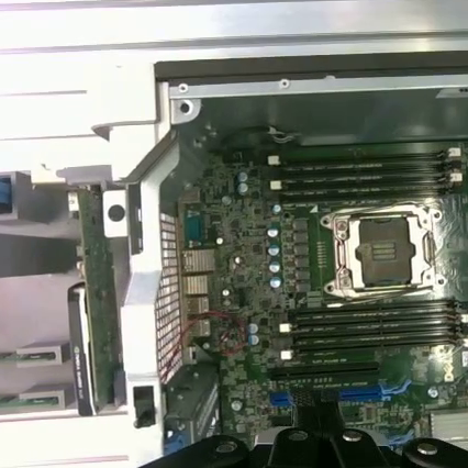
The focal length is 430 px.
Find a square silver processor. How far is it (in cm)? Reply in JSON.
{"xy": [383, 244], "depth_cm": 36.1}
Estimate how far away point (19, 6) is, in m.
0.382
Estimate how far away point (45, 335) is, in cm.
36.5
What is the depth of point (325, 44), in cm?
38.5
